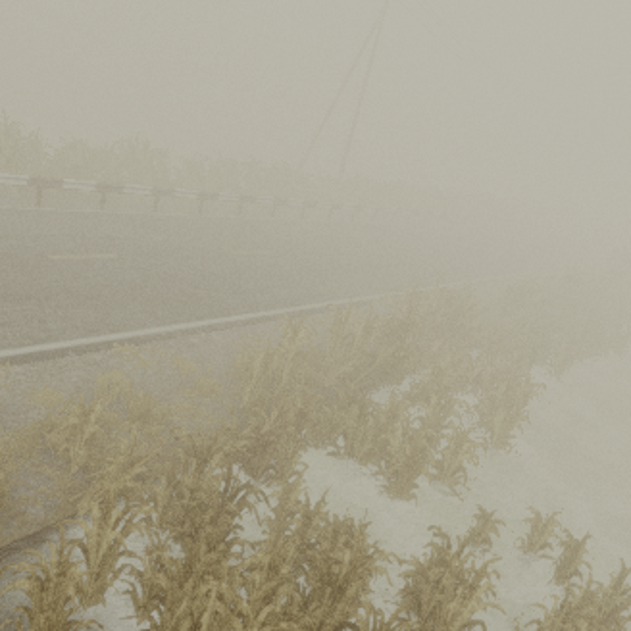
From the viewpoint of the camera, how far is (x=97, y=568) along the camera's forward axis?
7.40 meters

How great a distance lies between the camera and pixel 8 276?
14549 millimetres

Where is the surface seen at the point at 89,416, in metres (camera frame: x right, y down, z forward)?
(-3.04, 1.46, 9.21)

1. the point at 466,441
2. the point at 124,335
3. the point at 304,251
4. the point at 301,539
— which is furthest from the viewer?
the point at 304,251

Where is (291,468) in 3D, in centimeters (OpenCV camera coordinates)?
(-35, 260, 1040)

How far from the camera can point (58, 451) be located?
9.67 m

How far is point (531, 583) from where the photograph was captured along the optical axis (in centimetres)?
1047

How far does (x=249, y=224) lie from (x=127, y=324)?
454 inches

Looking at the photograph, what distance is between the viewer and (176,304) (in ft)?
51.6

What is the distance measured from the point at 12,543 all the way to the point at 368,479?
21.2 feet

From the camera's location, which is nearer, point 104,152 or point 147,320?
point 147,320

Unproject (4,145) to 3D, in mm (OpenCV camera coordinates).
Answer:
(-8482, -4642, 20024)

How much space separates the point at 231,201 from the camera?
25.4 meters

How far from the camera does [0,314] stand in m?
13.0

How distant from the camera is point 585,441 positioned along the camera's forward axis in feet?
56.5

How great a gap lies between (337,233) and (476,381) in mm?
12740

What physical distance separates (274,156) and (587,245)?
30626 millimetres

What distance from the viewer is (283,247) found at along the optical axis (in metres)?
23.1

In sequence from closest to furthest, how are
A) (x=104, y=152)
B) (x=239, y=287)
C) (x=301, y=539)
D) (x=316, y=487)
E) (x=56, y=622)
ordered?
1. (x=56, y=622)
2. (x=301, y=539)
3. (x=316, y=487)
4. (x=239, y=287)
5. (x=104, y=152)

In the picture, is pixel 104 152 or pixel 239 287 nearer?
pixel 239 287

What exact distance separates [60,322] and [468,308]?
10730 millimetres
